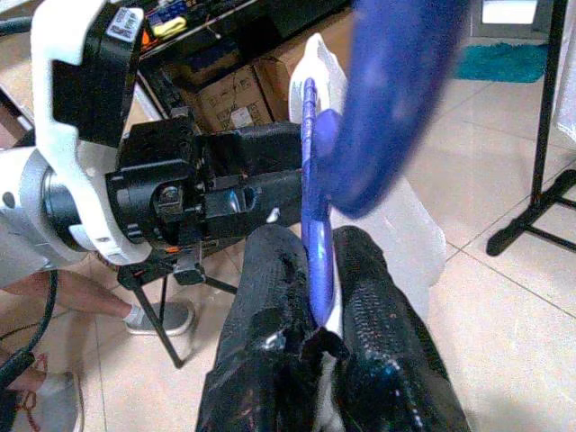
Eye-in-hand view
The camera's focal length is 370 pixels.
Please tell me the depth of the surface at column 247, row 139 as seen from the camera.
189 mm from the camera.
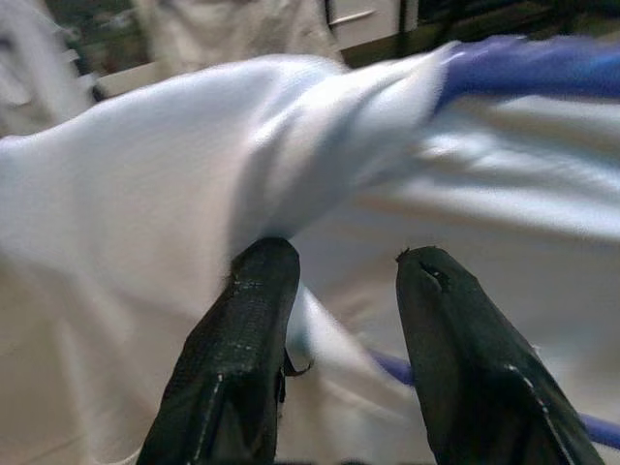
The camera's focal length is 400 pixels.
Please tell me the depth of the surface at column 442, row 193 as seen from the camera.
95 mm from the camera.
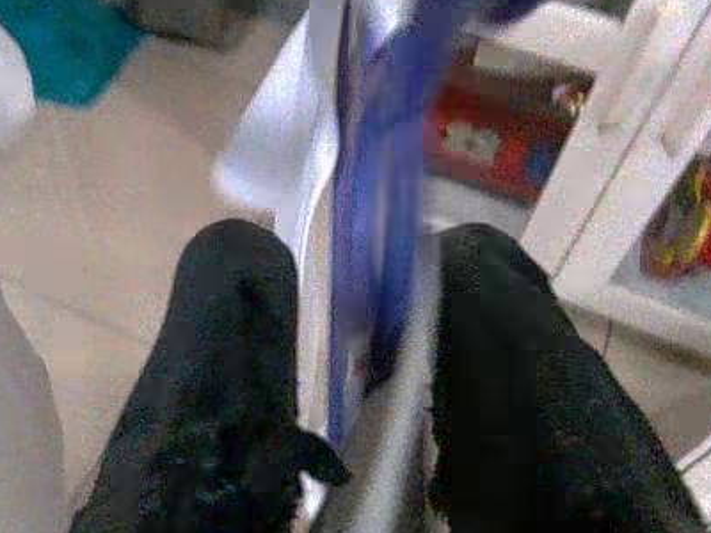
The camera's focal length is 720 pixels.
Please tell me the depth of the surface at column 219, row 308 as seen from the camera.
72 mm from the camera.
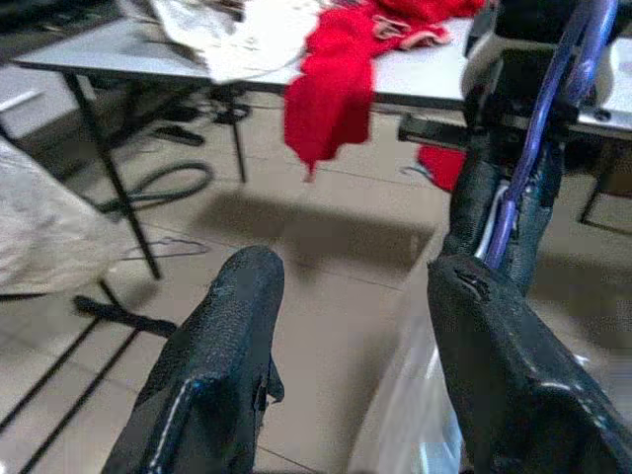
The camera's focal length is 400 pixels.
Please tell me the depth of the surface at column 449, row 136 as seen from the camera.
199 mm from the camera.
